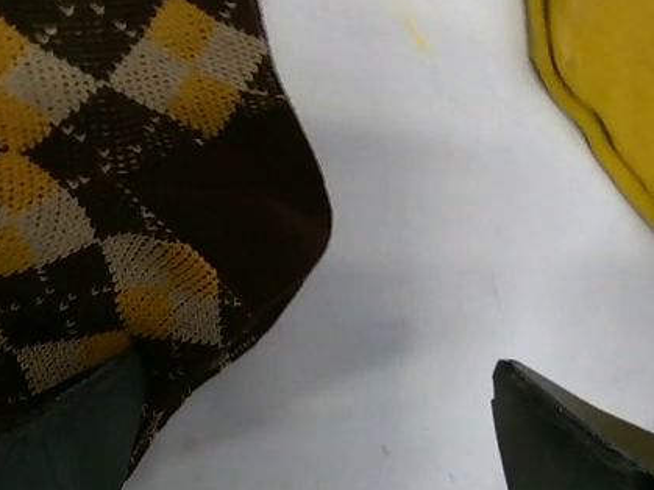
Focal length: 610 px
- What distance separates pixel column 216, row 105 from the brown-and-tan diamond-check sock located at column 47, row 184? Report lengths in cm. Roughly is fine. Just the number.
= 4
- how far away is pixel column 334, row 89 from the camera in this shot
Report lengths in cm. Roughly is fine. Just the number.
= 17
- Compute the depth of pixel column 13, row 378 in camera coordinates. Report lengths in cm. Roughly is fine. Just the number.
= 13
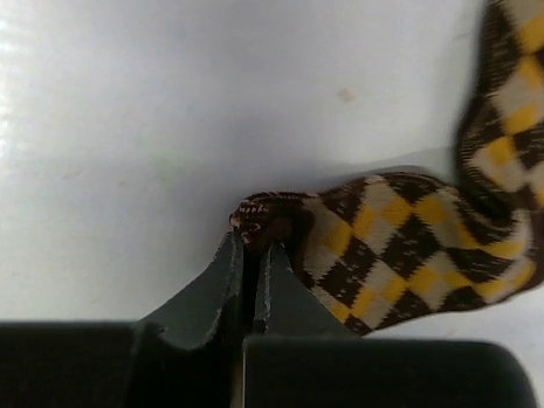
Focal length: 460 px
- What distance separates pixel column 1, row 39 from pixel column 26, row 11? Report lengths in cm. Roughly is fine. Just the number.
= 1
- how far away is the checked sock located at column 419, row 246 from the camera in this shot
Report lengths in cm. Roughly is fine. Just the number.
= 18
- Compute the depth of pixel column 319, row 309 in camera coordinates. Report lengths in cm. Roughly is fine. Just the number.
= 9
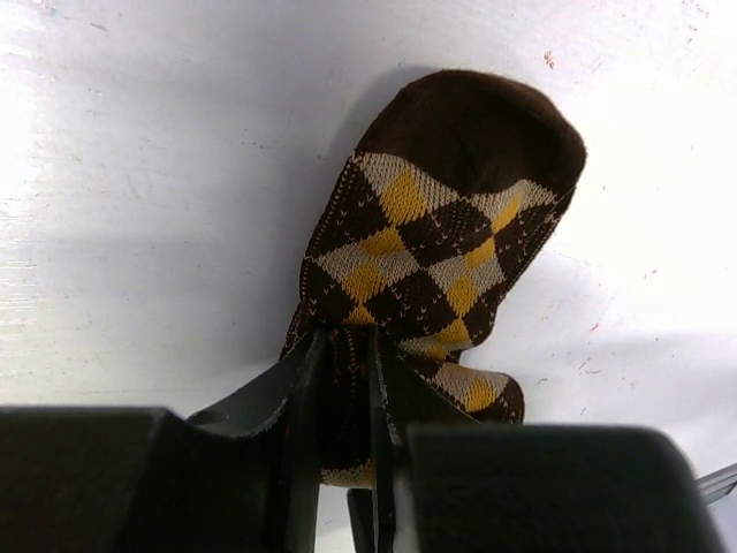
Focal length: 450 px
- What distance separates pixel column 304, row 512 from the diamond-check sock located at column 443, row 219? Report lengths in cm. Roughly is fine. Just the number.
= 9
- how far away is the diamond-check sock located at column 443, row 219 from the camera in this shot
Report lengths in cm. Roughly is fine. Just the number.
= 14
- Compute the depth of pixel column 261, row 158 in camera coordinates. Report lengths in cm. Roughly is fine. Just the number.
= 12
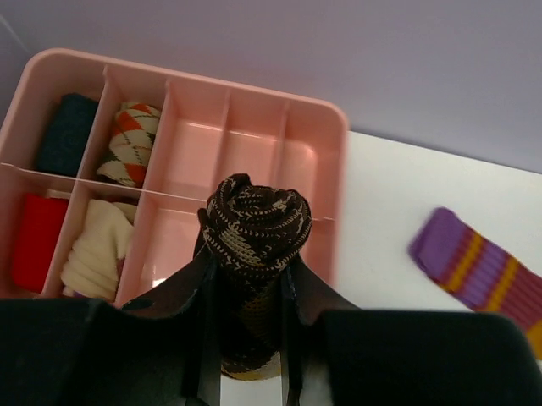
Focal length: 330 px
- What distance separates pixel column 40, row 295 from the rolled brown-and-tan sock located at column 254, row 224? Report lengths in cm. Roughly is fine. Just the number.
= 29
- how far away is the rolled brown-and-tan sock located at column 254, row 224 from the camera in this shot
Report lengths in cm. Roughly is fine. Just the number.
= 10
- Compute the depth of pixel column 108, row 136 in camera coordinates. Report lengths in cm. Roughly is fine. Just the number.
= 33
